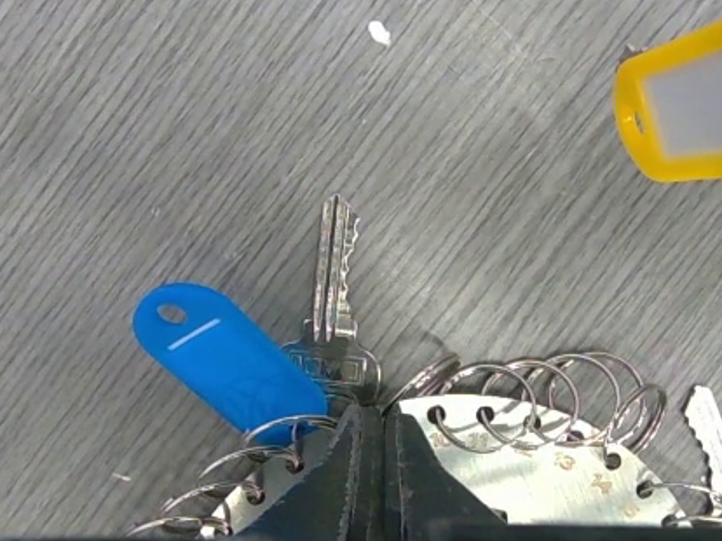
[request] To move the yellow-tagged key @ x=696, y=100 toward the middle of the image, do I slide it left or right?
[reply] Left
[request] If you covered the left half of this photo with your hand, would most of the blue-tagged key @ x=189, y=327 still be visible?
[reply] No
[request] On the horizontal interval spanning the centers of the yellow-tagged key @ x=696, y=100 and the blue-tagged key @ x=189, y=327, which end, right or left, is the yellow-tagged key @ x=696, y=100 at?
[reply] Right
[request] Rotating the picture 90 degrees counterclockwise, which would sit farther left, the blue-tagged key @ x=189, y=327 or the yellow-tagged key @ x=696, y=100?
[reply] The yellow-tagged key
